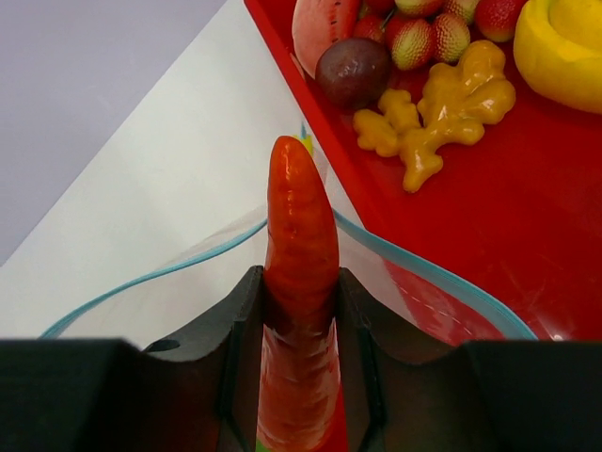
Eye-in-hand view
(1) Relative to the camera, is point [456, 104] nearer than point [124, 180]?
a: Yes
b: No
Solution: a
